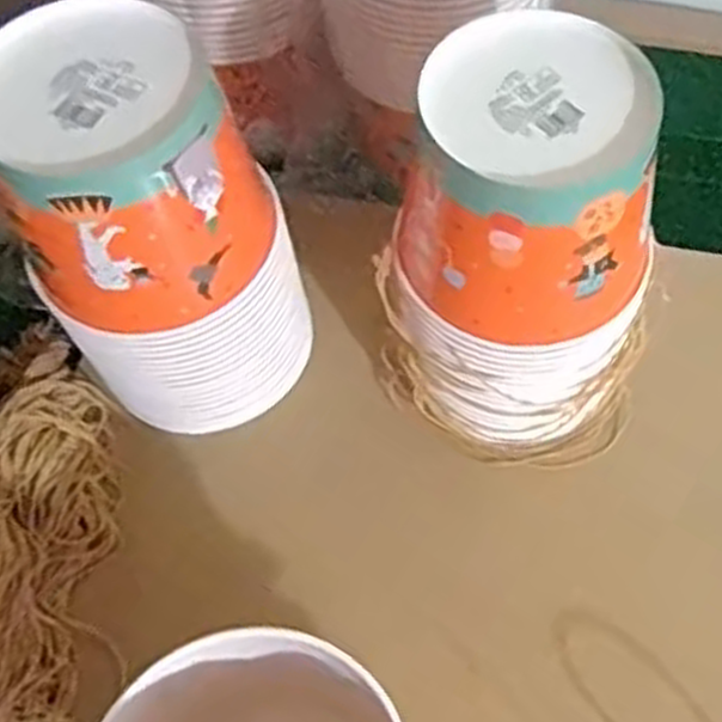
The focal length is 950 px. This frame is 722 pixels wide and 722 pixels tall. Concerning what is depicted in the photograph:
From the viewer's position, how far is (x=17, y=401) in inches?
27.90

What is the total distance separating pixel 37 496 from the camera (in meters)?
0.675

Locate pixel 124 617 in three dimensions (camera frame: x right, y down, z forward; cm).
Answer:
(-15.7, 17.3, 66.8)

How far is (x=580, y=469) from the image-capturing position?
679 mm

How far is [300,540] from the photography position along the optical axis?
68.2cm

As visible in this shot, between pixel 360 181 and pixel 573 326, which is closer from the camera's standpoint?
pixel 573 326

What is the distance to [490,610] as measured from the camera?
2.111 feet

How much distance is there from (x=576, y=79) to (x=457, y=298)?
144 mm

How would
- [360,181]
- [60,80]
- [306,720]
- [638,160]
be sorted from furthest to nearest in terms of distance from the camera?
[360,181]
[306,720]
[60,80]
[638,160]

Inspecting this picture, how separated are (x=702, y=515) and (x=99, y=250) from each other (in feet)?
1.430

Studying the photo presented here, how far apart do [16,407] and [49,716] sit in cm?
21.2

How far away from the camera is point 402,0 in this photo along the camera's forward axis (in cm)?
62.8

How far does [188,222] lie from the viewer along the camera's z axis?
0.547 meters

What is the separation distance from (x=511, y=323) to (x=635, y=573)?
20.9 cm

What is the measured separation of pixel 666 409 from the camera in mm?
693

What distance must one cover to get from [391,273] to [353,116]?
0.213m

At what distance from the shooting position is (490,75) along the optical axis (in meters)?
0.514

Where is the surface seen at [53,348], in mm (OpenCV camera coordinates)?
(-228, -10, 746)

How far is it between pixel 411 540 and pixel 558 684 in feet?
0.453

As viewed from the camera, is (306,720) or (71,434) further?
(71,434)

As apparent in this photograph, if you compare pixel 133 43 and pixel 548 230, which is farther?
pixel 133 43

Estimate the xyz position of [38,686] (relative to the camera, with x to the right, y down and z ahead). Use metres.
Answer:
(-0.201, 0.206, 0.632)

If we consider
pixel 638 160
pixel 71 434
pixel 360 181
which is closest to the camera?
pixel 638 160
